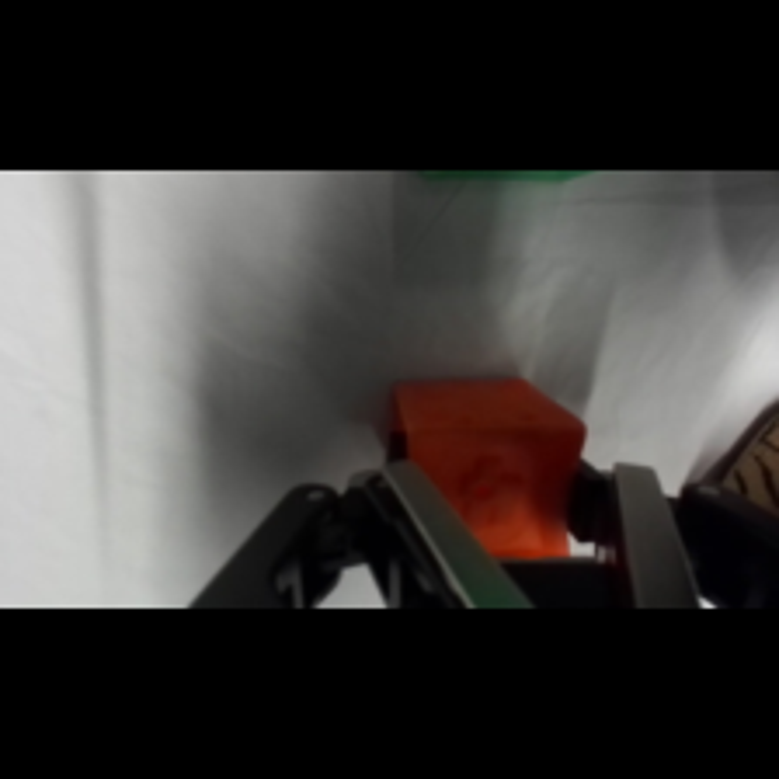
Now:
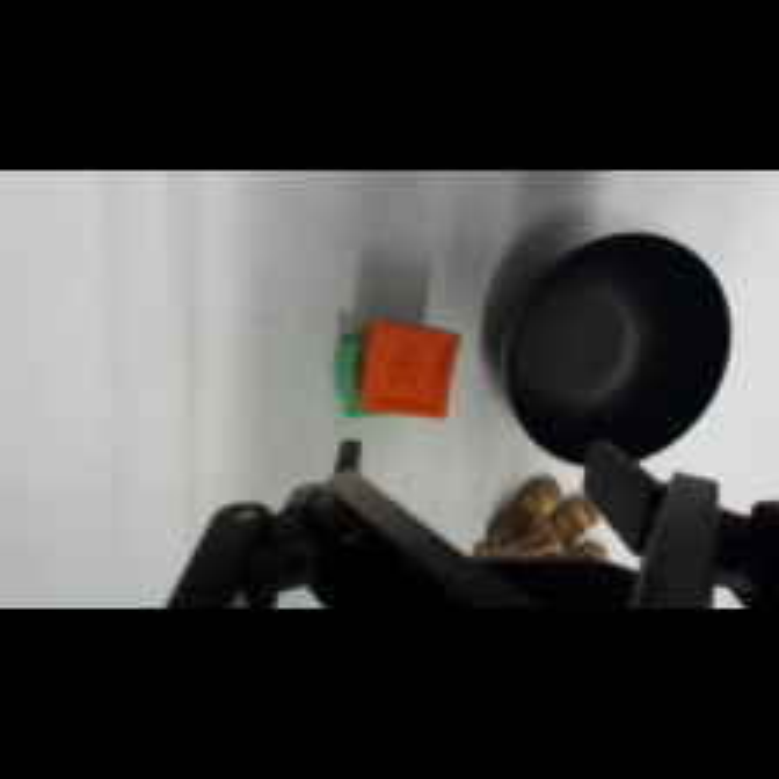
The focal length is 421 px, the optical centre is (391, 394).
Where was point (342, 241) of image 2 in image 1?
out of view
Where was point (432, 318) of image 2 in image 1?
out of view
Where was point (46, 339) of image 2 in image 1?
out of view
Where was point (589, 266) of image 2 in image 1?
out of view
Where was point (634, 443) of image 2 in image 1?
out of view
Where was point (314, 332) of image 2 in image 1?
out of view
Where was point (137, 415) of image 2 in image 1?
out of view
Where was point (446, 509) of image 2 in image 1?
[612, 453]
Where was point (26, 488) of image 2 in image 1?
out of view
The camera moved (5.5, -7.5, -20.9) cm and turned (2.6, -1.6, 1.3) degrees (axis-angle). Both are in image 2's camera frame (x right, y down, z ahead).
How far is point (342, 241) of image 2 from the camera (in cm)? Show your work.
Same point in image 1: out of view, so can't triangulate
Estimated depth: about 33.2 cm
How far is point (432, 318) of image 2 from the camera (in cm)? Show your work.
Same point in image 1: out of view, so can't triangulate
Estimated depth: about 35.3 cm
